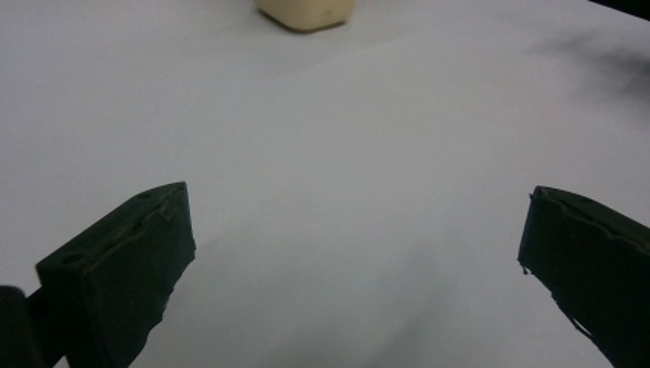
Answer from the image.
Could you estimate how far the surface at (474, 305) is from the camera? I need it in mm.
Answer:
approx. 151 mm
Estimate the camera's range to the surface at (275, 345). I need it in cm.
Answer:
approx. 12.9 cm
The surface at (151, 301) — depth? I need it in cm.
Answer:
approx. 7.1 cm
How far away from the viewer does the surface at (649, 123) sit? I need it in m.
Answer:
approx. 0.279 m
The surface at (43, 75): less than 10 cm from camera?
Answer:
no
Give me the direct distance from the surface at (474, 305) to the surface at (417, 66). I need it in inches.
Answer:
approx. 8.6 in
